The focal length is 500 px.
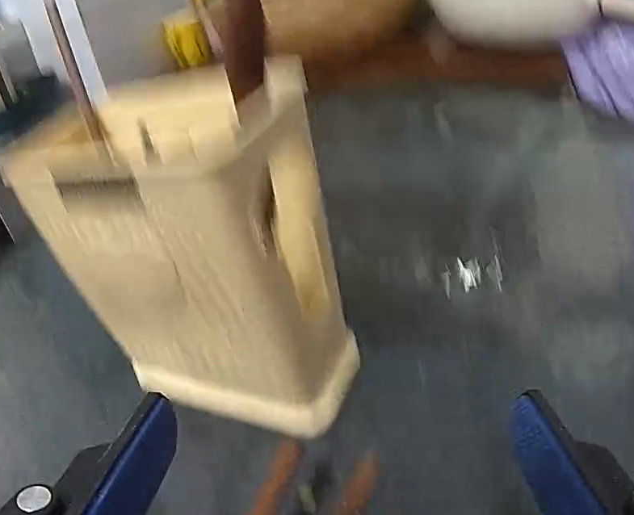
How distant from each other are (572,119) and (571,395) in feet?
1.129

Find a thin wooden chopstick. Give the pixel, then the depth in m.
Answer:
(71, 64), 0.236 m

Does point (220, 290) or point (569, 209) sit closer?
point (220, 290)

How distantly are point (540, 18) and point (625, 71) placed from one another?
0.449ft

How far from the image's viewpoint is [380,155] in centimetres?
46.4

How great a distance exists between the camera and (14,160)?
0.214m

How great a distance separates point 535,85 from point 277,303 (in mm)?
568

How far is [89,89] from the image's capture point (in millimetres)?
868

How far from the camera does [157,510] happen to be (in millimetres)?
222

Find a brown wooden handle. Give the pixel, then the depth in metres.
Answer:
[246, 35], 0.159 metres

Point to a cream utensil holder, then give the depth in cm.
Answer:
[196,241], 17.2 cm

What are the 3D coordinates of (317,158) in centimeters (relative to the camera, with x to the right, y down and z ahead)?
(0.0, -9.9, 49.0)

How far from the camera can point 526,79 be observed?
596mm

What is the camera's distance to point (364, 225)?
1.236 ft

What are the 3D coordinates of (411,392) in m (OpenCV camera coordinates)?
(0.049, 0.070, 0.249)

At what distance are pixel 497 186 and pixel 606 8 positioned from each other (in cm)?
39.7

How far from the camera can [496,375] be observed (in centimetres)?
24.2

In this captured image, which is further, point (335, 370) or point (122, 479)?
point (335, 370)

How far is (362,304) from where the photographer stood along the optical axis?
309 mm

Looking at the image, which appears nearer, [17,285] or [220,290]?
[220,290]
